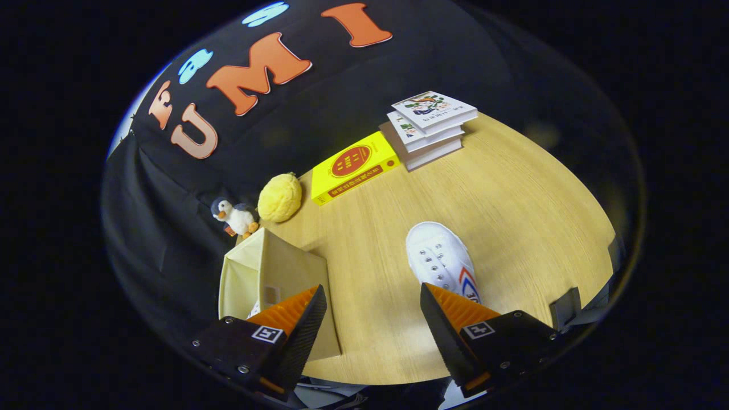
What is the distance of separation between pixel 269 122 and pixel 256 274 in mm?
614

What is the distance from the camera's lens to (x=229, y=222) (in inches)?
22.52

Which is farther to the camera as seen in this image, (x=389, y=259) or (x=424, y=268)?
(x=389, y=259)

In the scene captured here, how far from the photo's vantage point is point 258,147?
25.25 inches

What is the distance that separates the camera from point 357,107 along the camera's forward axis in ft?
1.898

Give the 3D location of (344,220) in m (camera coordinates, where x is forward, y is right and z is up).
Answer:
(0.435, -0.062, -0.022)

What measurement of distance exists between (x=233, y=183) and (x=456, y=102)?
1.027m

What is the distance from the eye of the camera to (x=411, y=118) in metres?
0.410

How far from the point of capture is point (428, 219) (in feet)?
1.099

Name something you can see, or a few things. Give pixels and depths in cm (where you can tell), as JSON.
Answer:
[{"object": "yellow book", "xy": [352, 168], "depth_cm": 48.2}, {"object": "small penguin toy", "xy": [234, 217], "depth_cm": 57.3}, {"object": "pale wooden tabletop", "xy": [512, 217], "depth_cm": 25.3}, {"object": "yellow plush ball", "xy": [279, 196], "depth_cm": 49.5}, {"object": "black cloth wall", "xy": [188, 238]}]

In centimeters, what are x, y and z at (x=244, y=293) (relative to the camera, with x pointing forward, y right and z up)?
(31.4, -29.0, -21.2)

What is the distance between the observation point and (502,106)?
547 millimetres

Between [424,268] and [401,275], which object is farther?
[401,275]

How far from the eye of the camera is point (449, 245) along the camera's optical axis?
0.238 metres

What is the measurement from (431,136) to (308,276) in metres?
0.411

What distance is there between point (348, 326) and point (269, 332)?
26.3 cm

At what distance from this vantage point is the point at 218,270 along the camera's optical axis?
0.791 metres

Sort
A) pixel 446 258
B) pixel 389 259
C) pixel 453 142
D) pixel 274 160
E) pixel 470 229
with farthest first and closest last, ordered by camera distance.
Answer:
1. pixel 274 160
2. pixel 453 142
3. pixel 389 259
4. pixel 470 229
5. pixel 446 258
